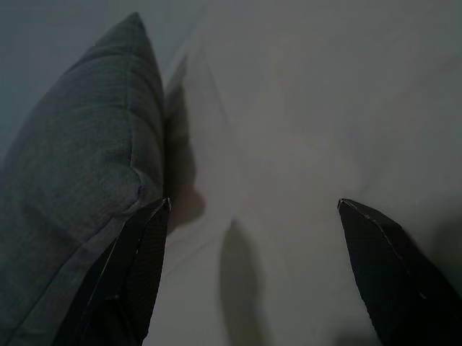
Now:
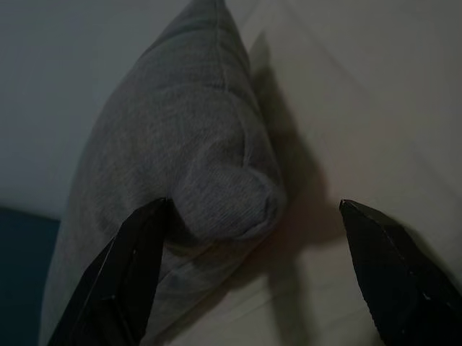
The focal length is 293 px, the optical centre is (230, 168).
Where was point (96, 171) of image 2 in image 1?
[19, 168]
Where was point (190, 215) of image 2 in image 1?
[84, 196]
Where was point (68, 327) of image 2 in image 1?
on the gripper
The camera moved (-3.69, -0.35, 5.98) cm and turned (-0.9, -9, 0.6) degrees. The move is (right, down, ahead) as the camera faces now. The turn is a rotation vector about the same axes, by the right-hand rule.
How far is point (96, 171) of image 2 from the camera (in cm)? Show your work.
In image 1: (19, 168)
Lens distortion: small
With the camera's turn undone = (19, 168) rotated by (0.9, 9, -0.6) degrees = (82, 165)
Parallax in x = 82 - 96 = -14 px
Pixels from centre = 82 - 230 = -148 px
Depth = (focal length * move right - pixels from centre * move ahead) / parallax = (293 * (-3.69) - (-148) * 5.98) / (-14) = (-1081.17 - (-885.04)) / (-14) = -196.13 / (-14) = 14.0 cm
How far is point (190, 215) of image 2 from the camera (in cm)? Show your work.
In image 1: (84, 196)
Lens distortion: small
With the camera's turn undone = (84, 196) rotated by (0.9, 9, -0.6) degrees = (138, 191)
Parallax in x = 138 - 190 = -52 px
Pixels from centre = 138 - 230 = -92 px
Depth = (focal length * move right - pixels from centre * move ahead) / parallax = (293 * (-3.69) - (-92) * 5.98) / (-52) = (-1081.17 - (-550.16)) / (-52) = -531.01 / (-52) = 10.2 cm
